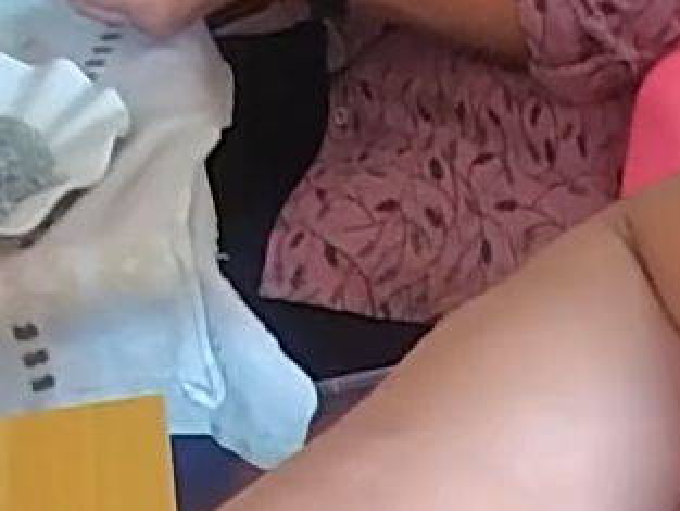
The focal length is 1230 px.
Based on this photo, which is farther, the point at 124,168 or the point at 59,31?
the point at 59,31

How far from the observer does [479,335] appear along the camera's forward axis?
0.329 metres

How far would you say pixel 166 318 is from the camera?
0.565m

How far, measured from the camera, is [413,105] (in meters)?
0.751

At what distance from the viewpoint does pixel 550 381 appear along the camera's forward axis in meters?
0.324

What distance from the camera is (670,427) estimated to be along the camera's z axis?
13.23 inches

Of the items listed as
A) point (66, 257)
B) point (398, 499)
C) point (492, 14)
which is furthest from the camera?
point (492, 14)

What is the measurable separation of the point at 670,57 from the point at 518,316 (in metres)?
0.374

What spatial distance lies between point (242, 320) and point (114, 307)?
6.0 cm

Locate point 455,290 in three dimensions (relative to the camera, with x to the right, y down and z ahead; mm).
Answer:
(67, 20, 715)

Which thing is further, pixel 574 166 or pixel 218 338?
pixel 574 166

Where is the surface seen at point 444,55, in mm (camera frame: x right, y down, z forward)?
(61, -118, 734)

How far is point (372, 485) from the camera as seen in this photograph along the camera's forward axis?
28.0 centimetres

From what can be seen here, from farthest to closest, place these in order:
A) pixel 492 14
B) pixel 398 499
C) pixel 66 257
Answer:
pixel 492 14 → pixel 66 257 → pixel 398 499

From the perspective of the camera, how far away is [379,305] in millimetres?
717

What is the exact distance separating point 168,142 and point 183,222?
66mm

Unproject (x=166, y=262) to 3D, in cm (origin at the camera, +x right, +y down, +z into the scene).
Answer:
(-7.9, 0.3, 55.3)

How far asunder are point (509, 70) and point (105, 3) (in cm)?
23.7

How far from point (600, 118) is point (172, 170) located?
26.0 cm

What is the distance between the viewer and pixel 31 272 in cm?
55.2

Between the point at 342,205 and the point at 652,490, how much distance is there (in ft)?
1.346

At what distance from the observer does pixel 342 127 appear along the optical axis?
805 millimetres

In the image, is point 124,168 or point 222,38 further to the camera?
point 222,38
